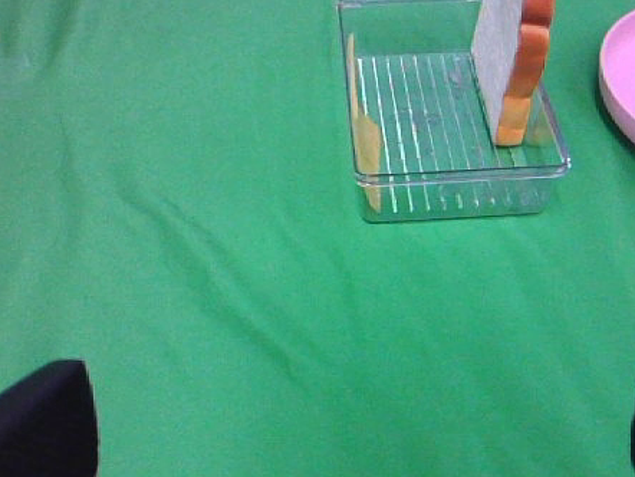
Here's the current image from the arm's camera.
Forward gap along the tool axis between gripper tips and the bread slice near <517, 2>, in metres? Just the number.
0.348

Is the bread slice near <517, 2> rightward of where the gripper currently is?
Yes.

